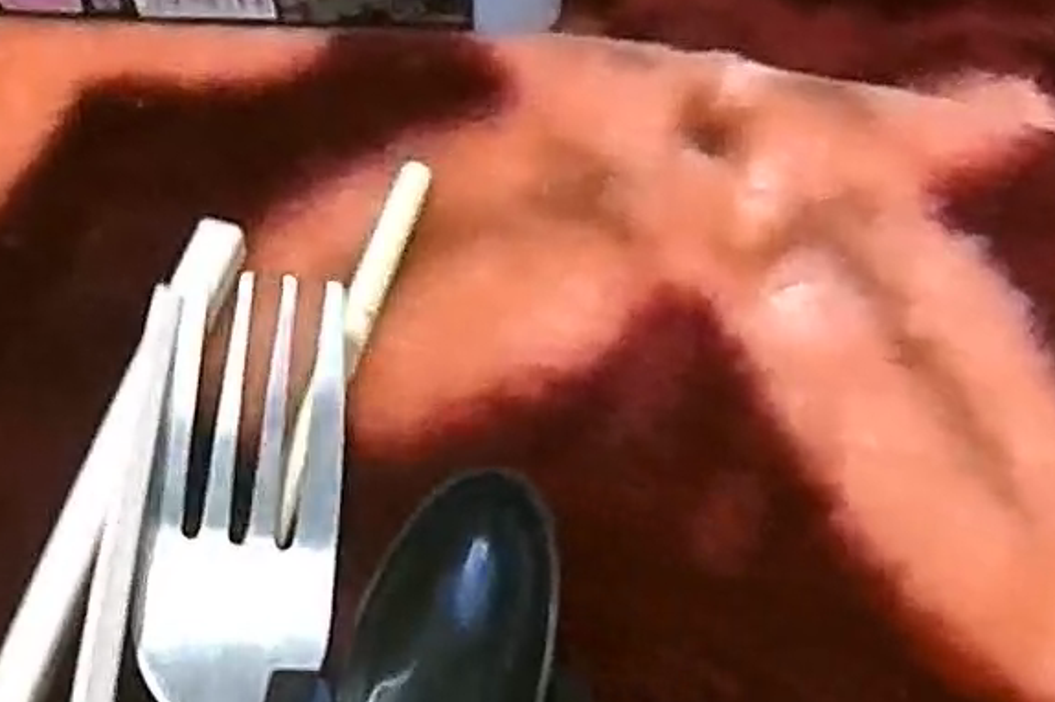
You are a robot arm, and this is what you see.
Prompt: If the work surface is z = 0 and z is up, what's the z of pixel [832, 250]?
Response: 0.000 m.

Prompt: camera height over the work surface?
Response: 0.132 m.

